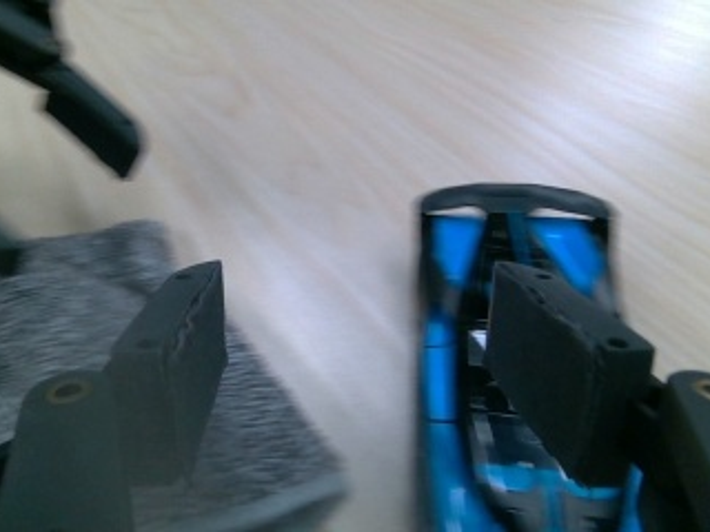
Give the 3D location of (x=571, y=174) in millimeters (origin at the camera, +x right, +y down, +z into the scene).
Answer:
(102, -44, 237)

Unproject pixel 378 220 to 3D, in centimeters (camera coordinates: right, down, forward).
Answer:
(1.0, -2.1, 22.1)

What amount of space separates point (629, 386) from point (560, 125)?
22.2 cm

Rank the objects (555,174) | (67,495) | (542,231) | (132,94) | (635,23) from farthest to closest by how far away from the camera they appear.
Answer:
(635,23) → (132,94) → (555,174) → (542,231) → (67,495)

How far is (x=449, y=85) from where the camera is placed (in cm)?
28.7

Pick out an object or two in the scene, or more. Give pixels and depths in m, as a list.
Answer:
- car [440,384]: 0.145 m
- sock [67,333]: 0.164 m

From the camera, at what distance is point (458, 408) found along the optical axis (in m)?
0.14

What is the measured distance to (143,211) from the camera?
0.751ft

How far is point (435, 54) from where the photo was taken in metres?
0.31

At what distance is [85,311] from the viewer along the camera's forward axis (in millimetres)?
169

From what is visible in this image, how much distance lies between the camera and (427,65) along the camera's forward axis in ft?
0.99

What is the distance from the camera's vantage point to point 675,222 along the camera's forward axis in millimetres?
216

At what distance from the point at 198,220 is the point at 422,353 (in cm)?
12.7

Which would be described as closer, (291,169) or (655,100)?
(291,169)

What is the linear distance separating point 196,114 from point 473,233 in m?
0.19

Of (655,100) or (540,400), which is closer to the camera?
(540,400)

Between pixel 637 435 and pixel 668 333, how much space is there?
13.7 cm

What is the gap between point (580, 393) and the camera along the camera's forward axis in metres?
0.07
